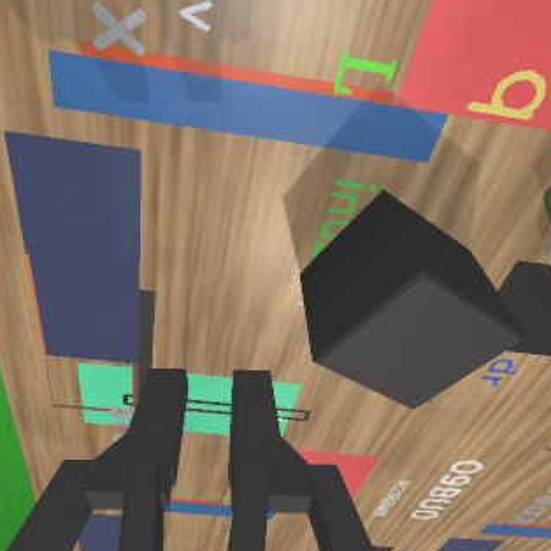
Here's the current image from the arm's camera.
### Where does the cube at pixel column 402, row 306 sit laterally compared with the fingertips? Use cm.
5.8 cm right.

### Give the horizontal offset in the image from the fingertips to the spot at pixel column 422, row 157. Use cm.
7.3 cm right.

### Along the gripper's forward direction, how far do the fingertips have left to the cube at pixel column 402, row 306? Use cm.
Roughly 2.3 cm.

